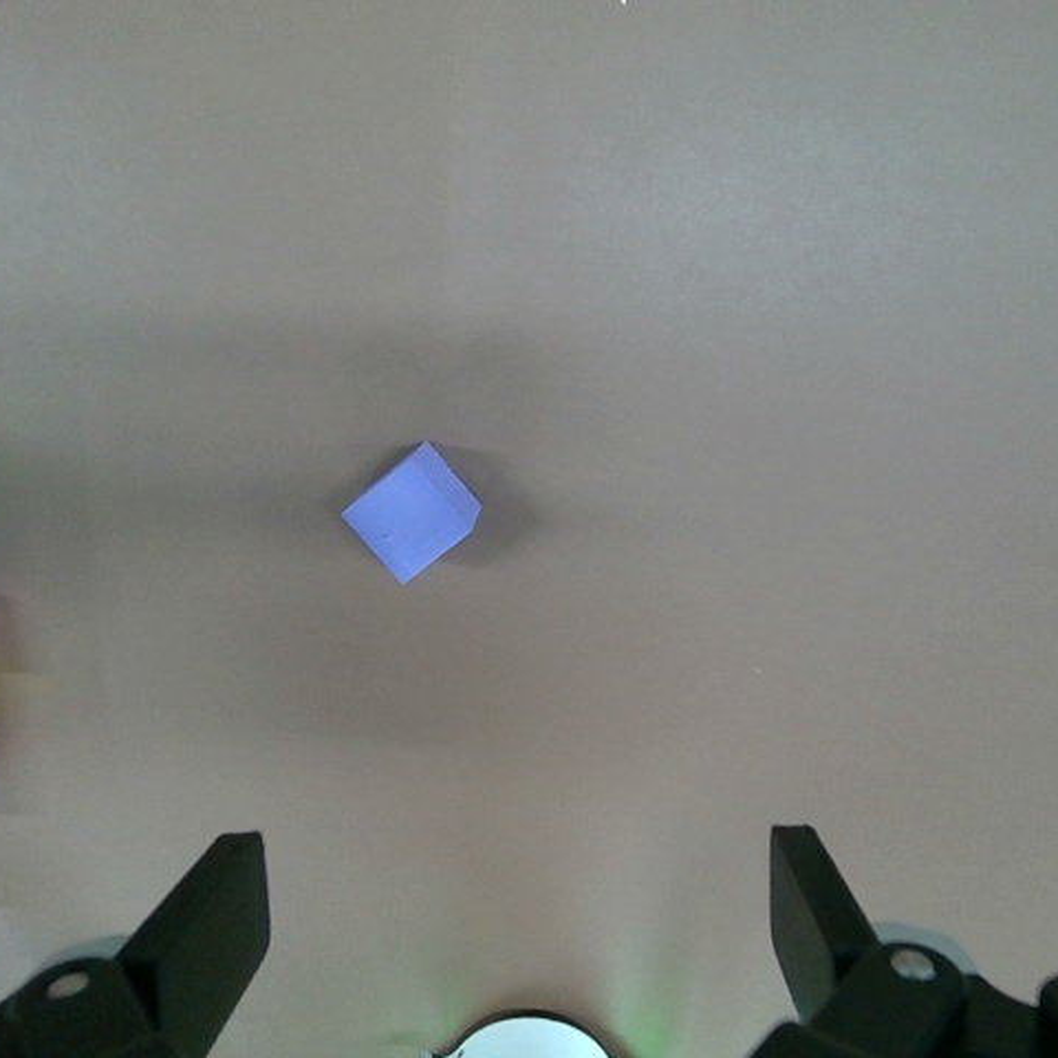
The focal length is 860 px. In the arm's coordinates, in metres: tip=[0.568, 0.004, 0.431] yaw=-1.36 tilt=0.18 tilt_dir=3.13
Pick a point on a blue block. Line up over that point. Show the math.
Blue block: pixel (417, 512)
Going straight down, the gripper lands at: (578, 437)
Gap right in the picture: about -0.101 m
Gap up in the picture: about -0.036 m
Picture right, in the arm's axes = (cos(yaw), sin(yaw)) = (cos(-1.36), sin(-1.36)) = (0.209, -0.978)
Picture up, in the arm's axes = (-sin(yaw), cos(yaw)) = (0.978, 0.209)
Move = gap right * picture right + gap up * picture up = -0.101 * (0.209, -0.978) + (-0.036) * (0.978, 0.209) = (-0.056, 0.091) m
Target = tip + move = (0.568, 0.004) + (-0.056, 0.091) = (0.512, 0.095) m
Distance to move = sqrt((-0.056)^2 + 0.091^2) = 0.107 m
Lined up before the move (within 0.02 m)? 0.107 >= 0.02, so no
